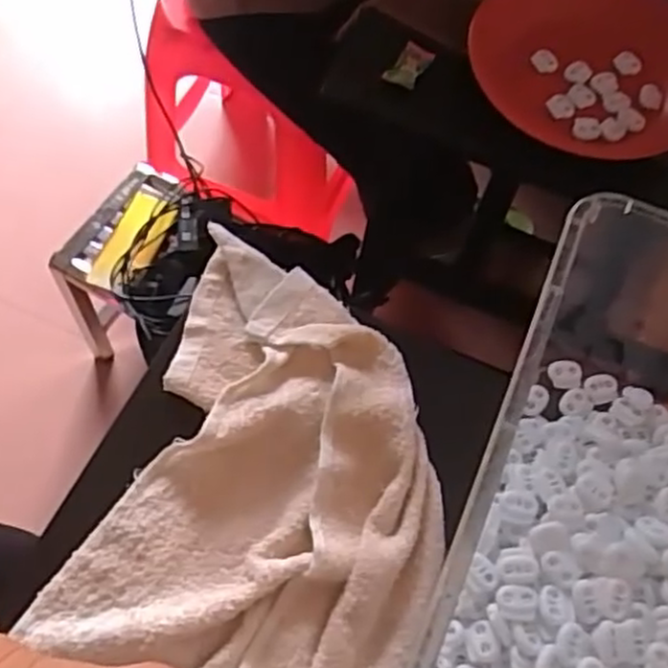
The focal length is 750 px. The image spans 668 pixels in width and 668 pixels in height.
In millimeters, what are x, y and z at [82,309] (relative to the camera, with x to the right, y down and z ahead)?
(-421, -42, 1241)

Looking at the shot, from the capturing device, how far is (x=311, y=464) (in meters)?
0.456

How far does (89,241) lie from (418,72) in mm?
588

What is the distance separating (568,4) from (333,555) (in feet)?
1.619

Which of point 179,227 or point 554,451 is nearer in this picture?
point 554,451

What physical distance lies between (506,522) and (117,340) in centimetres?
98.5

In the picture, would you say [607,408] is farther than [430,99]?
No

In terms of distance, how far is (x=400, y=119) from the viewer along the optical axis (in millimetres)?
590

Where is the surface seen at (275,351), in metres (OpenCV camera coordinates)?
(-0.038, 0.011, 0.480)

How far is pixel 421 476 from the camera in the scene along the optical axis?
1.469 ft

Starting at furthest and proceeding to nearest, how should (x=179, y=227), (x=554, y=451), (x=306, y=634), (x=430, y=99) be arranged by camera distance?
(x=179, y=227)
(x=430, y=99)
(x=554, y=451)
(x=306, y=634)

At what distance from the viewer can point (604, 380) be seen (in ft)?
1.637

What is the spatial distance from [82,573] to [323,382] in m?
0.179

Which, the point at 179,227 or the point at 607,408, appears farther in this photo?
the point at 179,227

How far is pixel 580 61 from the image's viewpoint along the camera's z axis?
0.620 metres

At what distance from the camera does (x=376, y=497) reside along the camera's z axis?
44.8 cm

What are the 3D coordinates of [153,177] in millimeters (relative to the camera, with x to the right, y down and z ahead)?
(-262, -227, 1077)

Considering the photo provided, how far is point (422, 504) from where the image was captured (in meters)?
0.441

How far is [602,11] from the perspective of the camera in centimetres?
62.5

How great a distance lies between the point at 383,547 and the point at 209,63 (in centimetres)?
82.0

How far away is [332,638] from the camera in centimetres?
41.0

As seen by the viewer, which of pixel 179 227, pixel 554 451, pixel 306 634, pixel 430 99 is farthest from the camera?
pixel 179 227

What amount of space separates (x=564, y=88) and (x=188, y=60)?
62.2cm
